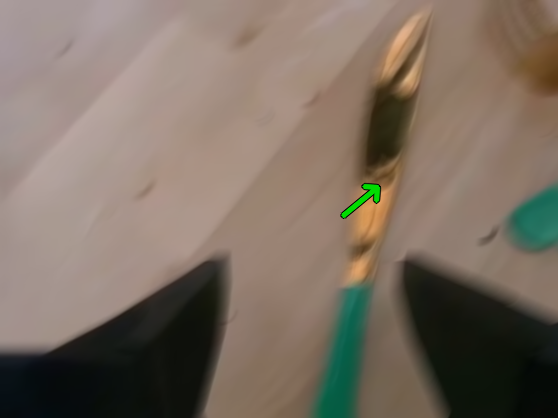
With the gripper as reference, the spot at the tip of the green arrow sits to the right.
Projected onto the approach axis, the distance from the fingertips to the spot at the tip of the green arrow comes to 5 centimeters.
